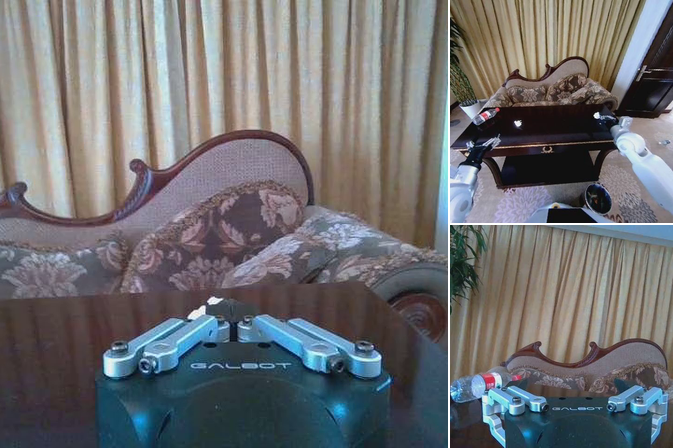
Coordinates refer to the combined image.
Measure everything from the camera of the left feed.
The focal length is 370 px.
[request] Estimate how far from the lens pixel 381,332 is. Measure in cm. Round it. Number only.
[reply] 43
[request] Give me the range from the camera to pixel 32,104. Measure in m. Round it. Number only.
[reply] 2.06
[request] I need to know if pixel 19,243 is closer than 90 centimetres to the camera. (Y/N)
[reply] N
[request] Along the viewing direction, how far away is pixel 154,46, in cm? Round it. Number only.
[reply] 203
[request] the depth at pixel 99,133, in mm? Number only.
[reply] 2110
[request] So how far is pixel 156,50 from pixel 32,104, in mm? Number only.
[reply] 777
